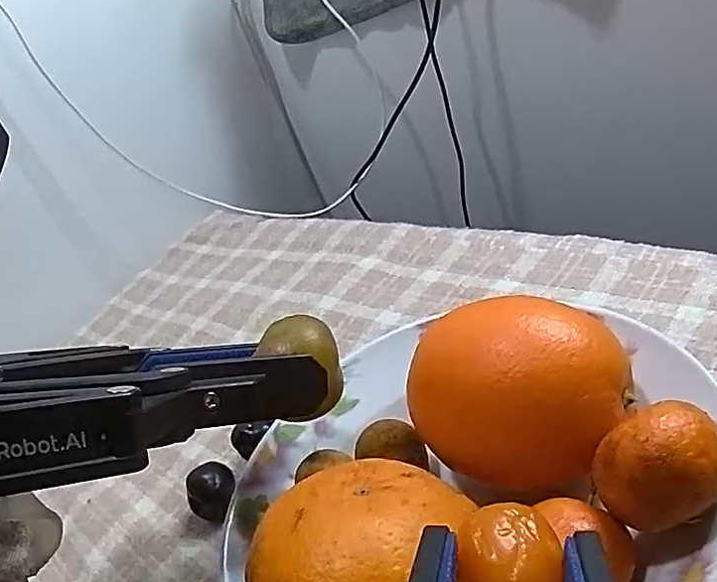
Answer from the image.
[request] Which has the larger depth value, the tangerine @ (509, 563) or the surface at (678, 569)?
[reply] That's the surface at (678, 569).
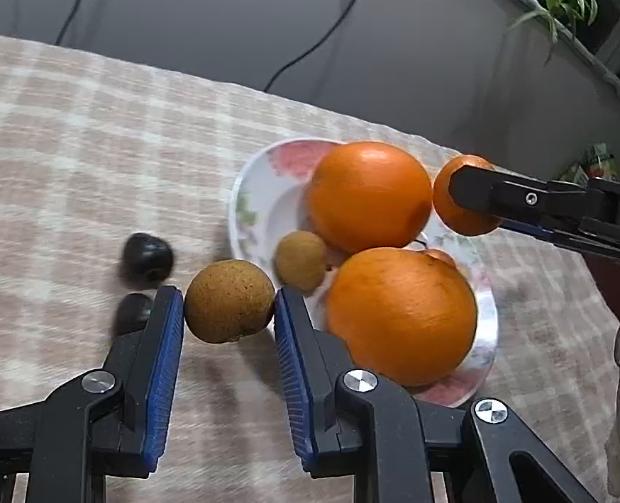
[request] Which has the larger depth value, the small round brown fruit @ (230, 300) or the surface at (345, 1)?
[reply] That's the surface at (345, 1).
